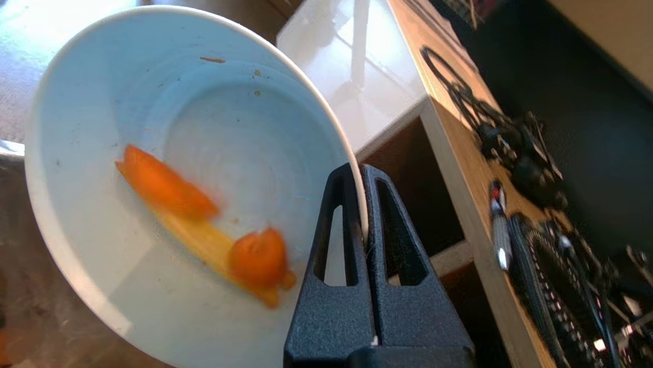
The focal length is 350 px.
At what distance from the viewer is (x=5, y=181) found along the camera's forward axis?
190mm

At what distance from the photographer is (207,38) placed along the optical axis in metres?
0.12

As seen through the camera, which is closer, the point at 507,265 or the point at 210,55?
the point at 210,55

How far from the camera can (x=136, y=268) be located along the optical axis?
0.488 ft

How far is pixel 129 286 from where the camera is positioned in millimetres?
144

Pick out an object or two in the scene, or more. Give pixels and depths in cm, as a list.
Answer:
- dish [187,126]: 15.6 cm

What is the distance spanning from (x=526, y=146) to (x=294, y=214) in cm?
36.9

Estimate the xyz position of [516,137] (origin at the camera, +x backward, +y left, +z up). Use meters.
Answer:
(-0.422, -0.228, 0.056)

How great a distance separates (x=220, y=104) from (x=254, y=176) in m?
0.03

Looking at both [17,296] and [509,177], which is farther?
[509,177]

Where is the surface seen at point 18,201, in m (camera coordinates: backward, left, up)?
(-0.198, 0.172, -0.010)

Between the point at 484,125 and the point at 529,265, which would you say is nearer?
the point at 529,265

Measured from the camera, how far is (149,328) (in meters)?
0.14

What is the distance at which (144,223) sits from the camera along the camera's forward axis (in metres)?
0.16

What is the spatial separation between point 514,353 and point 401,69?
322 millimetres

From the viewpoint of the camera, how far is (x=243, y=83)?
141 millimetres

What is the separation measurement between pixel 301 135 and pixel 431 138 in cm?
22.2

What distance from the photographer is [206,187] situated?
164 mm
